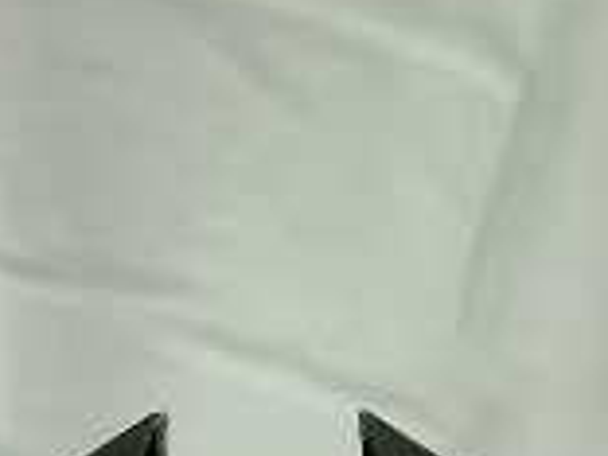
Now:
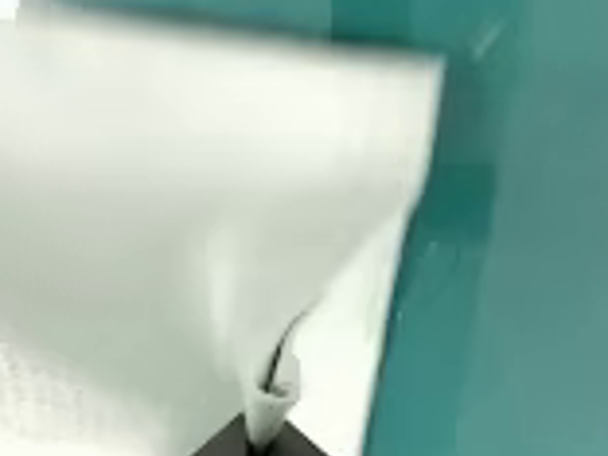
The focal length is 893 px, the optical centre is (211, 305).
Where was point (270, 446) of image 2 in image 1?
on the gripper
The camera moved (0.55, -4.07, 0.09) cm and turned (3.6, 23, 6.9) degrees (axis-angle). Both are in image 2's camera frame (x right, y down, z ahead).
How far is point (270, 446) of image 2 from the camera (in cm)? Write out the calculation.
Match in image 1: it moves with the camera, so can't triangulate
Depth by eye: about 15.1 cm
